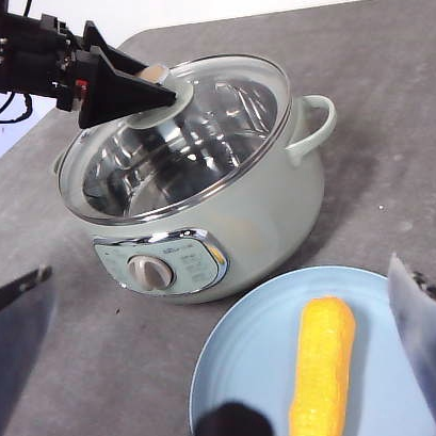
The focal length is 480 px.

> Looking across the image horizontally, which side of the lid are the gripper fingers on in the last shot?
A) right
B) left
A
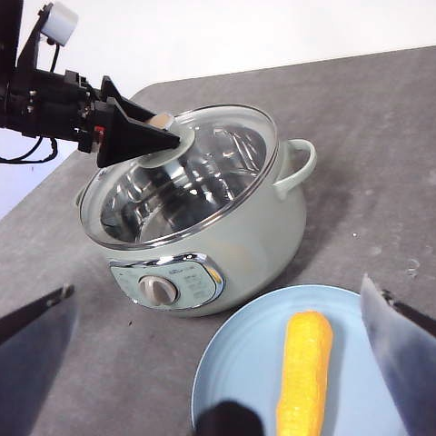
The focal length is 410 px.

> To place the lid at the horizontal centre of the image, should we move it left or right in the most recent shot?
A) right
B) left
A
